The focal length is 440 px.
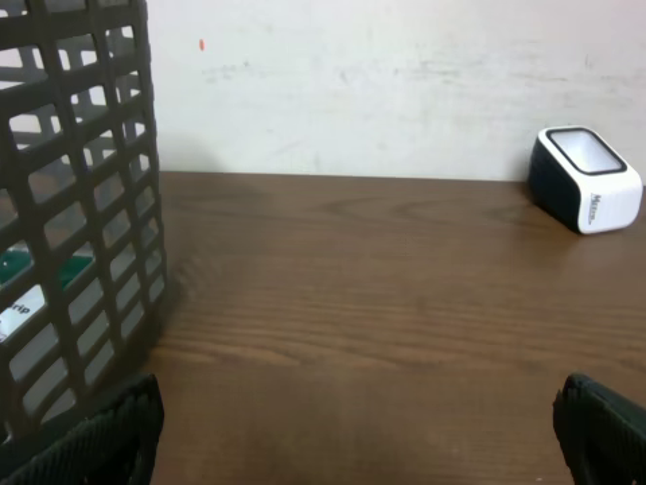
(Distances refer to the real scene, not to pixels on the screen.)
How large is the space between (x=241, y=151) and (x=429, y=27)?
0.29 meters

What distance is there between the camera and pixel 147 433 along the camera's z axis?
97 millimetres

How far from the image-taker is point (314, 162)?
0.61 m

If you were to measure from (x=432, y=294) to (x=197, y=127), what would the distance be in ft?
1.29

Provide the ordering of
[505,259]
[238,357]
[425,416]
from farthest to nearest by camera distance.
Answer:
1. [505,259]
2. [238,357]
3. [425,416]

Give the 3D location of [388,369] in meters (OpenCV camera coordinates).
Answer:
(0.047, 0.092, 0.313)

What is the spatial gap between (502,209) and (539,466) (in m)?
0.34

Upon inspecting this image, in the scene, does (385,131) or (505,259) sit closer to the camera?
(505,259)

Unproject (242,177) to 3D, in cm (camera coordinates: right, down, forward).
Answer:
(-10.9, -9.0, 61.5)

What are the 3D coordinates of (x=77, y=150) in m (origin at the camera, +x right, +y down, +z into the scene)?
(-0.121, -0.046, 0.224)

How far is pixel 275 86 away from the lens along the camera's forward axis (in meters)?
0.56

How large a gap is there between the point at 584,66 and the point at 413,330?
1.358ft

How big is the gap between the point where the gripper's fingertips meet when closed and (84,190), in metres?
0.20

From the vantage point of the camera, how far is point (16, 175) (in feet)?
0.61

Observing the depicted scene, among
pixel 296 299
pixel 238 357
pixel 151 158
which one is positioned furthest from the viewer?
pixel 296 299

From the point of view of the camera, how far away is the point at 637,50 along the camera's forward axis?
49.6cm

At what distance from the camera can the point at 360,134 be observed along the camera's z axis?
0.58 m

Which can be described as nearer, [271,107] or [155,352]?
[155,352]

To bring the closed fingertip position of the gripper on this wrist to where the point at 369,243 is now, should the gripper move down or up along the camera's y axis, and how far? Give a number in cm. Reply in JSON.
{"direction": "up", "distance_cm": 3.3}

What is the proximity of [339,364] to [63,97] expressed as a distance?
0.23 metres

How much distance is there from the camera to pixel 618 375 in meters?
0.30

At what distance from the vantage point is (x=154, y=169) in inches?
12.30

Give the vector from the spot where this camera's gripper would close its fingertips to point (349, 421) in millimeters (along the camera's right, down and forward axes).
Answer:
(11, 80, 182)

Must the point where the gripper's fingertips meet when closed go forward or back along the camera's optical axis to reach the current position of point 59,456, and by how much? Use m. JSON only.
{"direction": "back", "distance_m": 0.026}

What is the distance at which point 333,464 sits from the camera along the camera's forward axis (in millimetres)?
253

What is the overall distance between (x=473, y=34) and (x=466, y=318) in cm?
35.1

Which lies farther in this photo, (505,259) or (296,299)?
(505,259)
